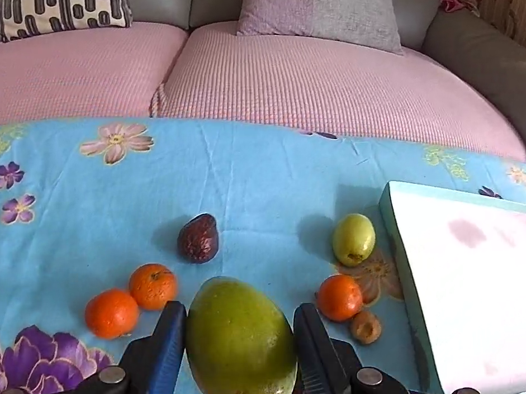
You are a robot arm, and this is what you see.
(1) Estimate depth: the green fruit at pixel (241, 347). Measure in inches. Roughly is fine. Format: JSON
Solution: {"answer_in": 4}
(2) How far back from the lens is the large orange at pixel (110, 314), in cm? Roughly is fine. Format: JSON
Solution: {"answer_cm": 21}
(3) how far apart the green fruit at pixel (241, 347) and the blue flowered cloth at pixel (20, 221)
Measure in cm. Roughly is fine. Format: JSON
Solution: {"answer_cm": 28}
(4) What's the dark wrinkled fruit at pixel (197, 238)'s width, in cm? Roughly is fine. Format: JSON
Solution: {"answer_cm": 3}
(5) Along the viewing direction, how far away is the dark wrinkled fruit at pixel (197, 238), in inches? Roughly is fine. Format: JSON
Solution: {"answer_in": 11}
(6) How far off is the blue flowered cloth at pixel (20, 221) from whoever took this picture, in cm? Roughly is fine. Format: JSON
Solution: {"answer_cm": 29}
